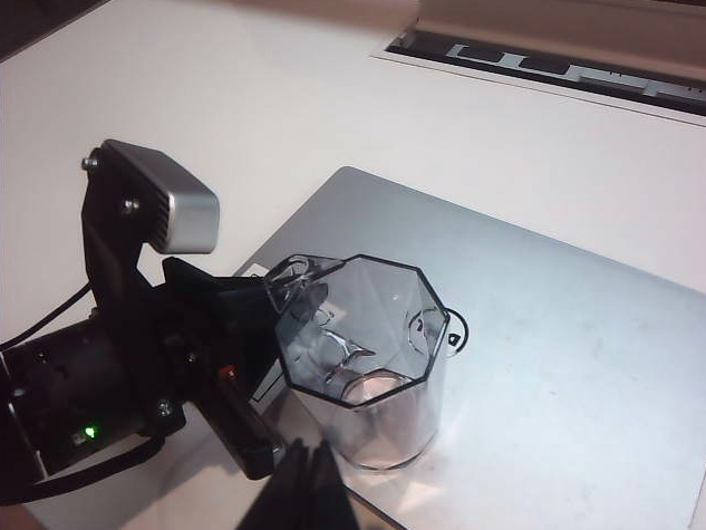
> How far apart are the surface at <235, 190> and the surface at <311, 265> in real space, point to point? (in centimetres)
~26.2 cm
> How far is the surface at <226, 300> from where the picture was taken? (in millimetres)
~247 mm
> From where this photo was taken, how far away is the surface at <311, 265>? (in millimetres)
~259 mm
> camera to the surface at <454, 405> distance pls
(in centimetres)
~30.6 cm
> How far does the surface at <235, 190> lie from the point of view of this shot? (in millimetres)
~493 mm
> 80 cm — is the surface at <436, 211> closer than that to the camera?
yes
